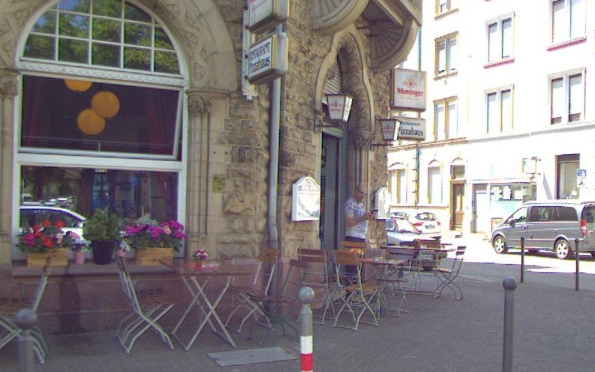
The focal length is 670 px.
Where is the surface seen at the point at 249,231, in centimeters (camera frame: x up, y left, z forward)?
(-53, 56, 813)

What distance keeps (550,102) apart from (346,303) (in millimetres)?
22777

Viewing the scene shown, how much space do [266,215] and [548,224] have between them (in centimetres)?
1655

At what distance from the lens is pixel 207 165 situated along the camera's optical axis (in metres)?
7.89

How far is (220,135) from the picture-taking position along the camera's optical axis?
799 cm

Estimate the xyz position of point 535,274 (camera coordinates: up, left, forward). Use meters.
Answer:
(-2.02, -5.70, 15.52)

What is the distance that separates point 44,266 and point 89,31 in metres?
2.71

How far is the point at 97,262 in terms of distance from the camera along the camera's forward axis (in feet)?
24.6

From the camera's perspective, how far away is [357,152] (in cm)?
1135

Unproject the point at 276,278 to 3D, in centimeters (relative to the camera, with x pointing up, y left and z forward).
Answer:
(-110, 24, 834)

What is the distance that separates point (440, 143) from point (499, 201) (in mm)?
5467

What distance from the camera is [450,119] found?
118 ft

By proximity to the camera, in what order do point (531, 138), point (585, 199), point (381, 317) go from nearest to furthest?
point (381, 317) < point (585, 199) < point (531, 138)

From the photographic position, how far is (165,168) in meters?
8.11

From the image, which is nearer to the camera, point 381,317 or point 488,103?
point 381,317

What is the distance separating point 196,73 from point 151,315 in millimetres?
2789

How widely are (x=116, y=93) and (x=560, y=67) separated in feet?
70.5

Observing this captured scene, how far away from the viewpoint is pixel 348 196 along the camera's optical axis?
388 inches

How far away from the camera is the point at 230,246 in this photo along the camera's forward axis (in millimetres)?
8022

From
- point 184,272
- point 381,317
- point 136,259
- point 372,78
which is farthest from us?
point 372,78

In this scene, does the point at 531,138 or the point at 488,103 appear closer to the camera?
the point at 531,138

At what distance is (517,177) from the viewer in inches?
1213
